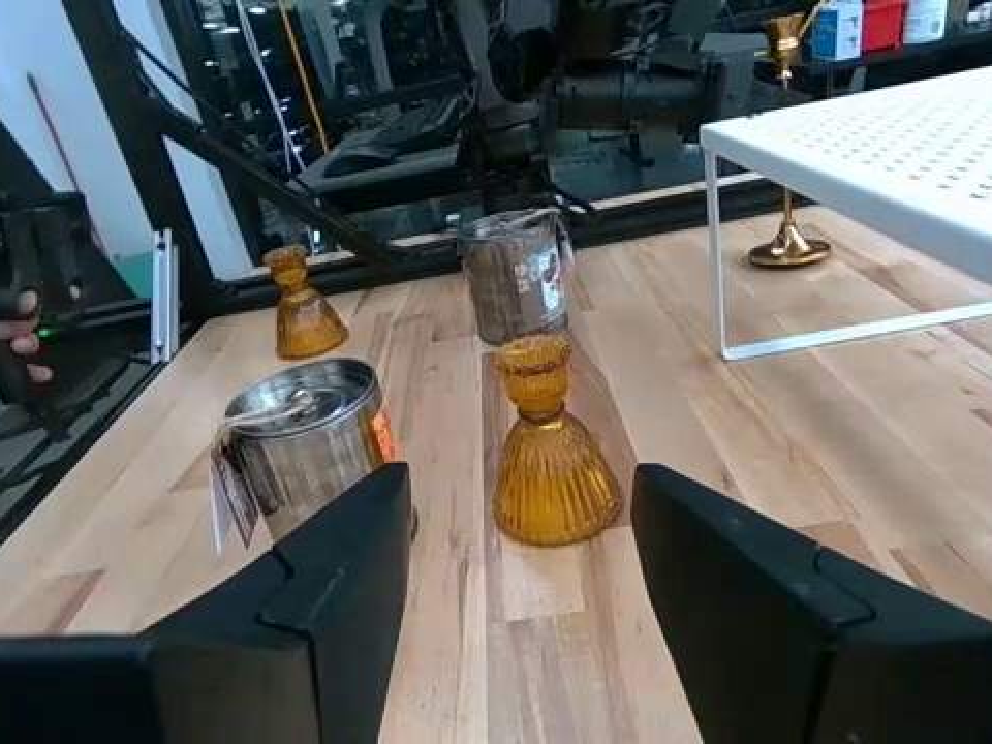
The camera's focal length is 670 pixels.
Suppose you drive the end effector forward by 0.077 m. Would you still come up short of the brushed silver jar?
Yes
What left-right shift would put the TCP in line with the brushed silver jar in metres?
0.087 m to the left
